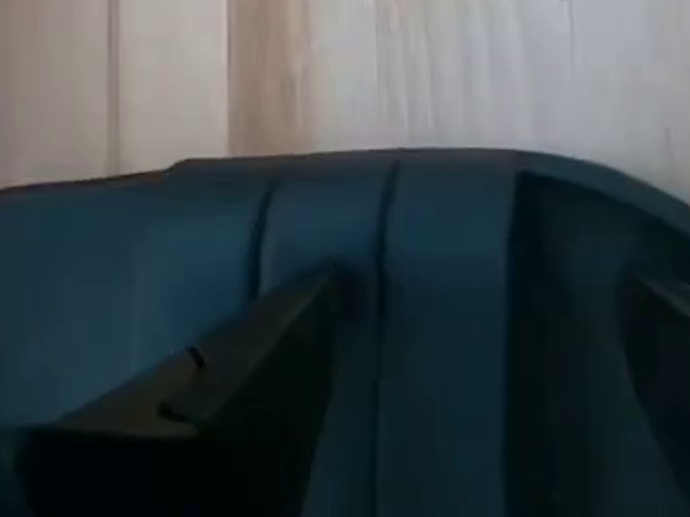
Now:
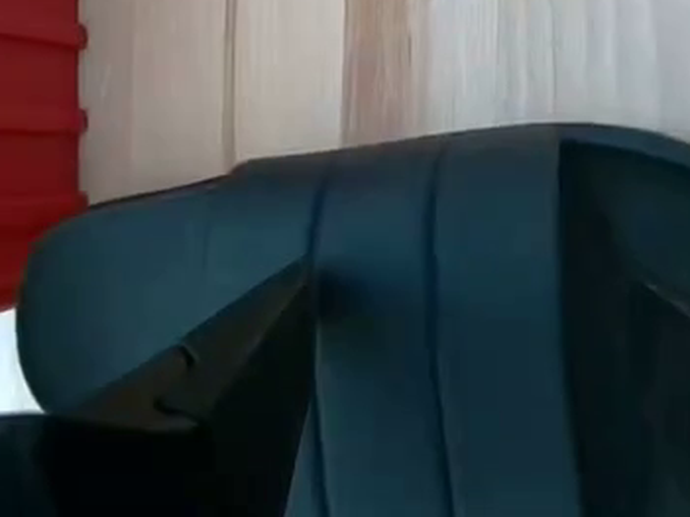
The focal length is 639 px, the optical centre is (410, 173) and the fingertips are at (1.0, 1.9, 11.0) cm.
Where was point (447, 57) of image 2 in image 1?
[330, 86]
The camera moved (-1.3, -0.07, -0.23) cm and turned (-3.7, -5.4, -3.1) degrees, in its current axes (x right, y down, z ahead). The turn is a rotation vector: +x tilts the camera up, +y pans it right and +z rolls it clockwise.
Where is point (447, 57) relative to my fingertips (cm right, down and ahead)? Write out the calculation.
Match in image 1: (330, 86)
Lens distortion: small
With the camera's turn undone = (330, 86) rotated by (3.7, 5.4, 3.1) degrees = (396, 42)
Parallax in x = 396 - 447 = -51 px
Pixels from centre = 396 - 410 = -14 px
Depth = (focal length · move right - pixels from centre · move ahead) / parallax = (639 · (-1.3) - (-14) · (-0.23)) / (-51) = (-830.7 - 3.22) / (-51) = -833.92 / (-51) = 16.4 cm
Right of the camera = (x - centre x) · depth / focal length = (447 - 410) · 16.4 / 639 = 0.9 cm
Down from the camera = (y - centre y) · depth / focal length = (57 - 173) · 16.4 / 639 = -3.0 cm
Offset = (right, down, depth) - fingertips = (0.9, -3.0, 16.4) - (1.0, 1.9, 11.0) = (-0.1, -4.9, 5.4) cm
Between the fingers? no
